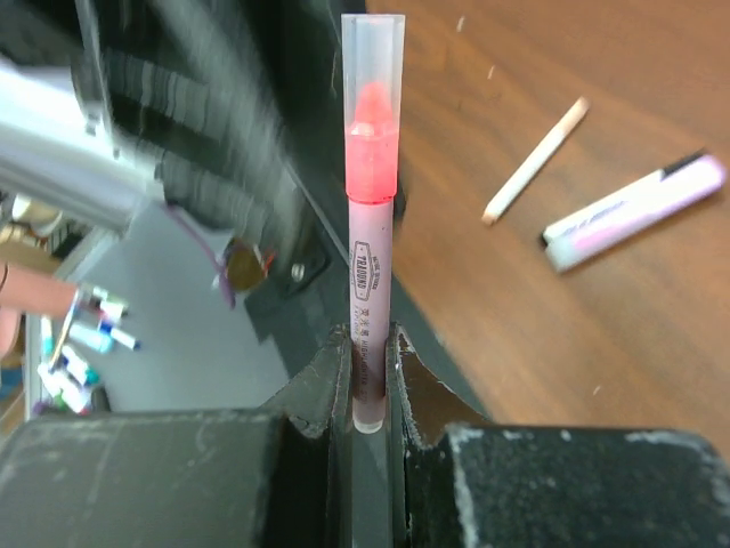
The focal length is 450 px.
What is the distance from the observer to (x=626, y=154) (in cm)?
34.0

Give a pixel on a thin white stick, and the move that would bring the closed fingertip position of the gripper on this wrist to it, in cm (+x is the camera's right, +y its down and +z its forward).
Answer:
[530, 170], offset (13.2, -11.0, 22.3)

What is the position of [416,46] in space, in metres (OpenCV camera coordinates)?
(0.049, -0.266, 0.506)

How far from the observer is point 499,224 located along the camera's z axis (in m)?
0.380

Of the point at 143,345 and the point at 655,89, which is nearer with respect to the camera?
the point at 655,89

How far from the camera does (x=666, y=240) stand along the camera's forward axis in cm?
30.7

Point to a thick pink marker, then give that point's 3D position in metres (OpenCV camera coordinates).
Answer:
[632,215], at (0.180, -0.046, 0.310)

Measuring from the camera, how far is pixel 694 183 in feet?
0.963

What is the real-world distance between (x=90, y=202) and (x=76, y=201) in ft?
0.068

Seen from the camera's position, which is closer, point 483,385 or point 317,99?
point 317,99

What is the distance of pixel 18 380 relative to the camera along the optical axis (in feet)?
6.150

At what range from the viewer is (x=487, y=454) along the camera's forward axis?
0.033m

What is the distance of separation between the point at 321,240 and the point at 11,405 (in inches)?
83.66

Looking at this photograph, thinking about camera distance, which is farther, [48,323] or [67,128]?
[48,323]

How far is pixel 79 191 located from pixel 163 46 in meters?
0.685

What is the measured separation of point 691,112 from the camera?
32.4 centimetres

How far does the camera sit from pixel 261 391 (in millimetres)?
455

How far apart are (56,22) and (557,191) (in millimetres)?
336

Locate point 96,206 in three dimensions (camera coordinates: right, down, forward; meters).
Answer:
(-0.433, -0.117, 0.692)

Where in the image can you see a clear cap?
(373, 46)

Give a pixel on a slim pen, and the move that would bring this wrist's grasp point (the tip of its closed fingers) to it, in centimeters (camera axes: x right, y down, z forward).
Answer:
(371, 274), offset (0.1, -2.0, -3.7)
